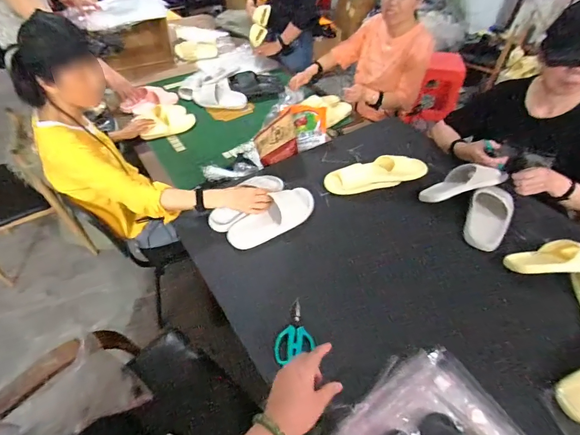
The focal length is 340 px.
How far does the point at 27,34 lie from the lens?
32.44 inches

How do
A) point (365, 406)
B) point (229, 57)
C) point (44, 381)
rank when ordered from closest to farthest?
point (365, 406)
point (44, 381)
point (229, 57)

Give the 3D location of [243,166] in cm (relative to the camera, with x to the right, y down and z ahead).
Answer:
(-16.1, -17.2, 113.4)

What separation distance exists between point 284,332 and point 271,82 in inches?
50.55

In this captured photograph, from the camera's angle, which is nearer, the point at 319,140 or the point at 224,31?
the point at 319,140

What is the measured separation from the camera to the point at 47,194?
1459 mm

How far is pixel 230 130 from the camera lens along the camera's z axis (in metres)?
1.481

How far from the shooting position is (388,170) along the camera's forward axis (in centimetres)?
106.9

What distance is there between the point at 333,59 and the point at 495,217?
1.145 metres

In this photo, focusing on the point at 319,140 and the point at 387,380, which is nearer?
the point at 387,380

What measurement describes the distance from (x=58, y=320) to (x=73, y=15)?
152.2 centimetres

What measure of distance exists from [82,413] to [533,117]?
61.39 inches

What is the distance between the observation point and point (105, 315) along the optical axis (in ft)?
5.256

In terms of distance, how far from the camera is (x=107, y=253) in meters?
1.733

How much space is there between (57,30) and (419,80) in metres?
1.361

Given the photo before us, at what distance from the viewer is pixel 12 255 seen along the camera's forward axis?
79.07 inches

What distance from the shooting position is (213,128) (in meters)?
1.492

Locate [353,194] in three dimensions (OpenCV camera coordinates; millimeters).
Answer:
(201, -75, 1086)

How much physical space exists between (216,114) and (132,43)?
84.7cm

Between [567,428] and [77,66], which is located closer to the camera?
[567,428]

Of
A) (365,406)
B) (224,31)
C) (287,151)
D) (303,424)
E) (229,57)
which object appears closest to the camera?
(303,424)

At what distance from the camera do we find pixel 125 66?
6.233 feet

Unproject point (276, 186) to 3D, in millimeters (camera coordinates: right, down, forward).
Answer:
(-43, -96, 1050)
